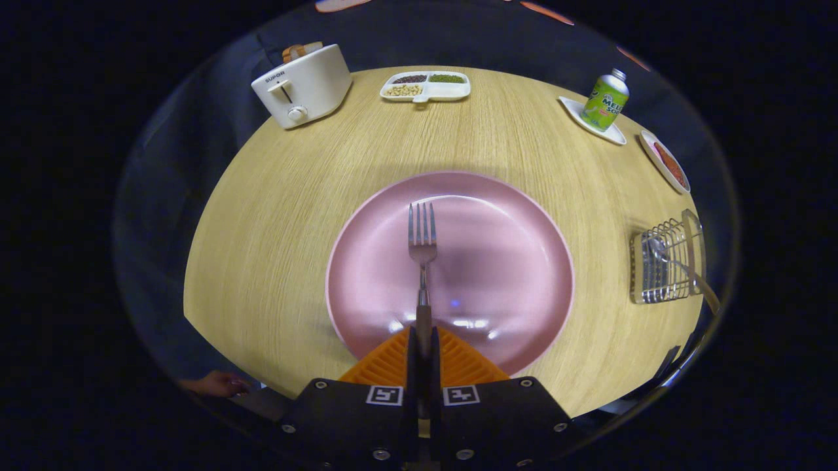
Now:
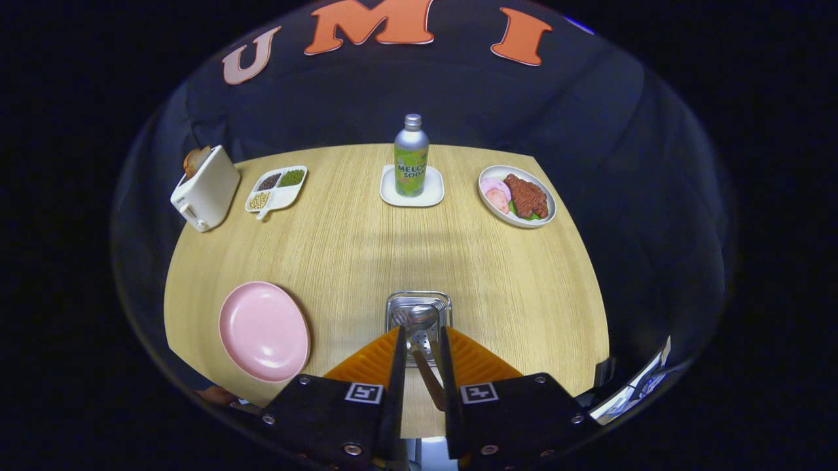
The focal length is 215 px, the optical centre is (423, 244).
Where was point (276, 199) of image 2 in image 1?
[434, 92]
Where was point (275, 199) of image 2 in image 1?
[431, 91]
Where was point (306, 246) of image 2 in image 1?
[510, 144]
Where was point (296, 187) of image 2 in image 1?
[461, 85]
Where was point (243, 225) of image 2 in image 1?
[375, 115]
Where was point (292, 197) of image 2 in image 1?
[462, 92]
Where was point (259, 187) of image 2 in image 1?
[396, 82]
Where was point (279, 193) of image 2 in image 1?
[435, 87]
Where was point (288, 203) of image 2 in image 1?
[458, 95]
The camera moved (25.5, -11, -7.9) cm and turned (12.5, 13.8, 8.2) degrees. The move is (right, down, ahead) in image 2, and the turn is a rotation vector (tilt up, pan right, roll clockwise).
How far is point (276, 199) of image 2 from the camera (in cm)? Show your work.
Match in image 1: (434, 92)
Lens distortion: too large to triangulate
Depth by eye ≈ 40.8 cm
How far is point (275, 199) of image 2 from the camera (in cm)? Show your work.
Match in image 1: (431, 91)
Lens distortion: too large to triangulate
Depth by eye ≈ 40.9 cm
